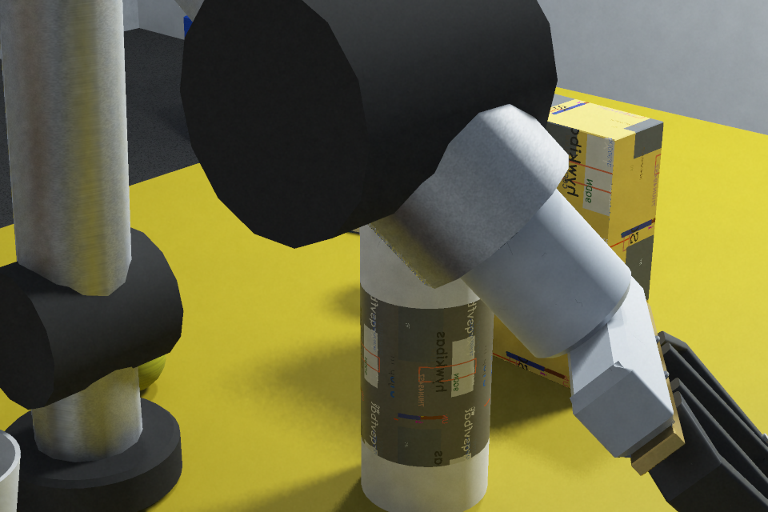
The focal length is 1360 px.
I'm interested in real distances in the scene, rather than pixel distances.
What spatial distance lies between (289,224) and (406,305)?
37.7 cm

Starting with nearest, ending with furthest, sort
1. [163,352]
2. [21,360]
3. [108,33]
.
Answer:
1. [108,33]
2. [21,360]
3. [163,352]

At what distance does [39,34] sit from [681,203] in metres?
0.84

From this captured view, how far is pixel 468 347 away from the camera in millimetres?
870

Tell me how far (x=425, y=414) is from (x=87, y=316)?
22.4 centimetres

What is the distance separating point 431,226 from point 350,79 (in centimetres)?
7.2

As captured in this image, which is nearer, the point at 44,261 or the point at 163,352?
the point at 44,261

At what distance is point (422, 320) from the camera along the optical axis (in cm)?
85.3

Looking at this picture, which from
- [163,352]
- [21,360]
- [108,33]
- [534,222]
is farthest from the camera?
[163,352]

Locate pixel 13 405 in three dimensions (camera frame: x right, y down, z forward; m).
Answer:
(-0.286, 0.115, 1.051)

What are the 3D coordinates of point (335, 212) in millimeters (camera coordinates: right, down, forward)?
(-16, -15, 461)

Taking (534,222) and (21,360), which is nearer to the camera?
(534,222)

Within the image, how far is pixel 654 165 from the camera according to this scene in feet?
3.35

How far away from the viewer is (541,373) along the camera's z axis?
3.584 ft

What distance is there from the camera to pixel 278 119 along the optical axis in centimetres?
46.7

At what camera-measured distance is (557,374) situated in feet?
3.54

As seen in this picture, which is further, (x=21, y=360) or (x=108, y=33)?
(x=21, y=360)

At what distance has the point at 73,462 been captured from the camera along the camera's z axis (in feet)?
2.98

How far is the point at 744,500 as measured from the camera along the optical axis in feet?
1.62

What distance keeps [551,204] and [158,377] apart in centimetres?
62.1

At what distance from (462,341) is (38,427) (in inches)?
11.48

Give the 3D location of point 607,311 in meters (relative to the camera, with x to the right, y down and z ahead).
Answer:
(0.083, 0.021, 0.504)

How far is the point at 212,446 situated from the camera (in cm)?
99.5
